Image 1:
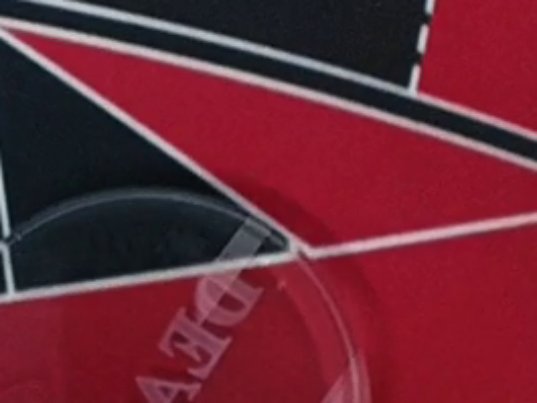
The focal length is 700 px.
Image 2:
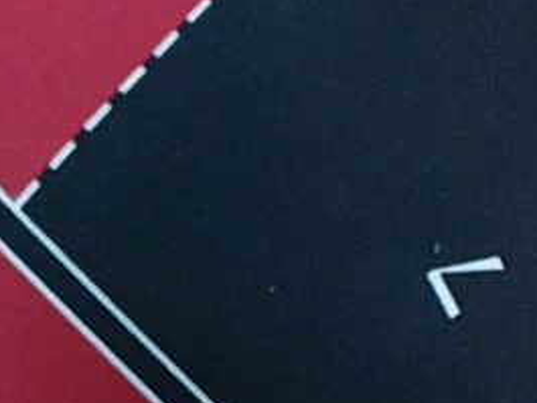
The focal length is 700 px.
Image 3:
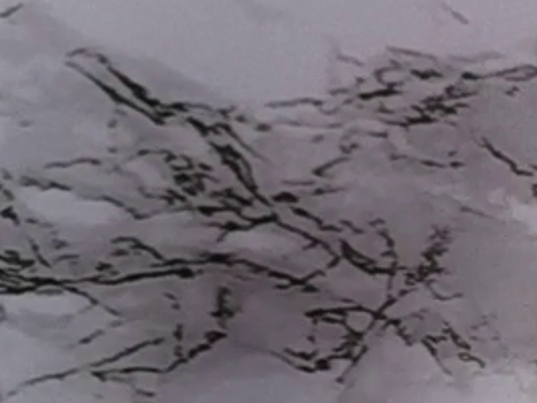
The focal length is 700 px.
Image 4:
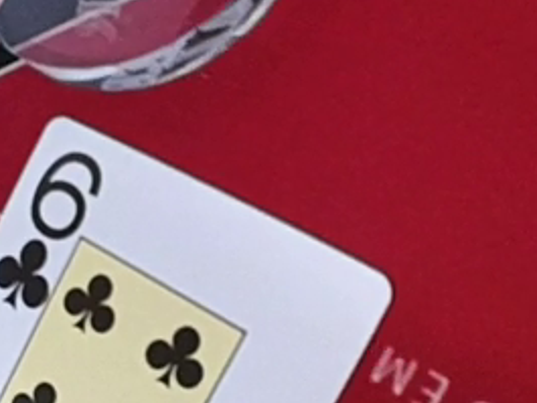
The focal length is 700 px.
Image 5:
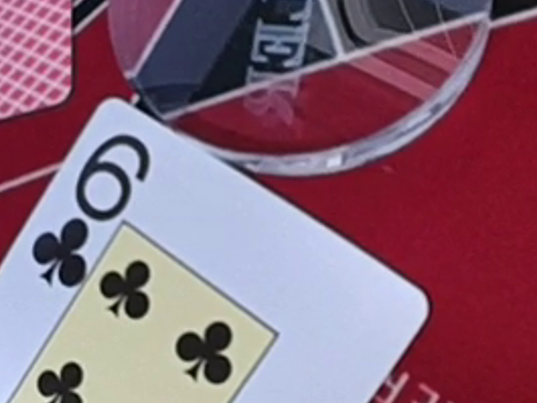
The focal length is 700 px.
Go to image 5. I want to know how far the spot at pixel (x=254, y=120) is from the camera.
Maybe 10.1 centimetres.

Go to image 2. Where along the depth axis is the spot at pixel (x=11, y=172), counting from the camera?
About 9.4 centimetres from the camera.

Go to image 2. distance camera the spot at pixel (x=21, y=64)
The spot at pixel (x=21, y=64) sits about 9.6 centimetres away.

